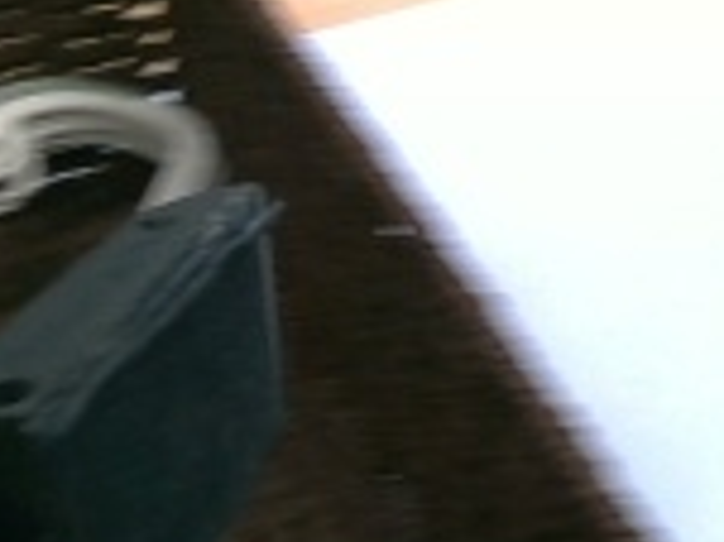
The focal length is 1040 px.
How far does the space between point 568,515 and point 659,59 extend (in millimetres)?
324

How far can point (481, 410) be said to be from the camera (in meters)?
0.194

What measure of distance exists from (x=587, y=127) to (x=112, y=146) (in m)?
0.179

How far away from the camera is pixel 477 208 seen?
38.3 centimetres

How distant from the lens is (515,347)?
175mm

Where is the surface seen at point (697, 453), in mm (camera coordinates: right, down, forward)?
(100, 55, 304)

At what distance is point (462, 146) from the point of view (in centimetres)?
40.8

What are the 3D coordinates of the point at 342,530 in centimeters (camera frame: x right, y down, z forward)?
(-0.3, 6.9, 29.1)

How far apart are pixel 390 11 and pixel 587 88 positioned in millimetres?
102

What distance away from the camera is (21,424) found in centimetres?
6.9

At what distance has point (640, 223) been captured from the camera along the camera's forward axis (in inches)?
14.69

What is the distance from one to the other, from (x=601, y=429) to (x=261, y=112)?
0.449 feet

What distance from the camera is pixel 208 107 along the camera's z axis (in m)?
0.342

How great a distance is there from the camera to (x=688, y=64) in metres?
0.443

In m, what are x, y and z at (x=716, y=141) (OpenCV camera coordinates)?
(0.144, -0.052, 0.405)

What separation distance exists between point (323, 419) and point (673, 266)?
0.442ft

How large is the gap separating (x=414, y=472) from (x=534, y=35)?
25.8 centimetres

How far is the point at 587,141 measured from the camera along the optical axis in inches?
16.06
